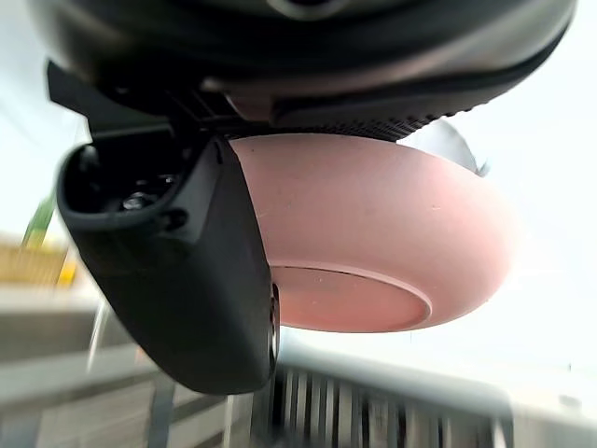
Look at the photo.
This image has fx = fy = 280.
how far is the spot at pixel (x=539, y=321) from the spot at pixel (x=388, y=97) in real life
As the crow flies, the spot at pixel (x=388, y=97) to the spot at pixel (x=539, y=321) is 36.3 cm.

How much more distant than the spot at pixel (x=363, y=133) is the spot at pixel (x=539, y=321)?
The range offset of the spot at pixel (x=539, y=321) beyond the spot at pixel (x=363, y=133) is 22.1 cm.

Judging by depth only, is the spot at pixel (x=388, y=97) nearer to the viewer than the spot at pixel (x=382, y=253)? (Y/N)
Y

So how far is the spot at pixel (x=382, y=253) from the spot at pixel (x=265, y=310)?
The segment joining the spot at pixel (x=382, y=253) and the spot at pixel (x=265, y=310) has a length of 4.5 cm.

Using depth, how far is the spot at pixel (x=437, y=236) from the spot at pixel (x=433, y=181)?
The direct distance between the spot at pixel (x=437, y=236) and the spot at pixel (x=433, y=181) works out to 2.1 cm.

